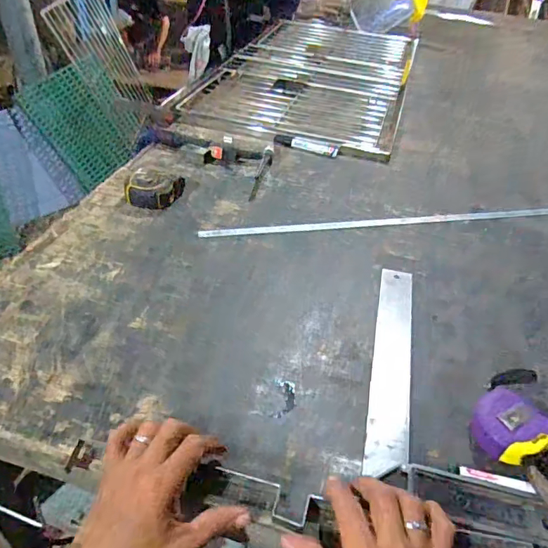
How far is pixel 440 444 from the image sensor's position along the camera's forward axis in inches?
18.90

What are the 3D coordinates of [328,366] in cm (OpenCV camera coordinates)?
(6.3, 10.6, 54.7)

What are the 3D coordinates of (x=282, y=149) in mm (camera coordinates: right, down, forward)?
(17, -244, 935)

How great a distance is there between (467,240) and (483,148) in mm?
327

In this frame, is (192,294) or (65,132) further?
(65,132)

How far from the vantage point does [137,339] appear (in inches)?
21.70

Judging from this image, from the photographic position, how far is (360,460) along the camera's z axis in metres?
0.458

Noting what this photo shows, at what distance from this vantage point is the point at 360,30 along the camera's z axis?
5.547ft

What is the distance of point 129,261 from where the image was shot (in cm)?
66.0

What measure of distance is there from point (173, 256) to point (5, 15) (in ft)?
5.487

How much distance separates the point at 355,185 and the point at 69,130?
5.298 feet

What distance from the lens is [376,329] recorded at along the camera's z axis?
595mm

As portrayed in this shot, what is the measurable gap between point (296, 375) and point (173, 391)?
0.137 meters

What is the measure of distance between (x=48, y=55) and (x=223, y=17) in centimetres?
71.8

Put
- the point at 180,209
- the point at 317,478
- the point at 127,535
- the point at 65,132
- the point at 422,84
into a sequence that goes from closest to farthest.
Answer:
the point at 127,535, the point at 317,478, the point at 180,209, the point at 422,84, the point at 65,132

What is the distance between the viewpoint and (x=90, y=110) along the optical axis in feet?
6.719

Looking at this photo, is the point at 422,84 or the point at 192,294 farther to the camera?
the point at 422,84

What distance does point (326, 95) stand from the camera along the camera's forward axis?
120.1 centimetres

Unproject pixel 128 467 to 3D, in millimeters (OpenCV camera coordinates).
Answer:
(-123, 163, 400)

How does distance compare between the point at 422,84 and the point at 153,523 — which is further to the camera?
the point at 422,84

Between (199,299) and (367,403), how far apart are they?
0.805 ft

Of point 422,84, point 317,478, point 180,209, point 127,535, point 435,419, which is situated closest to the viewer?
point 127,535

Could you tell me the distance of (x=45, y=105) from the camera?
194.9 cm
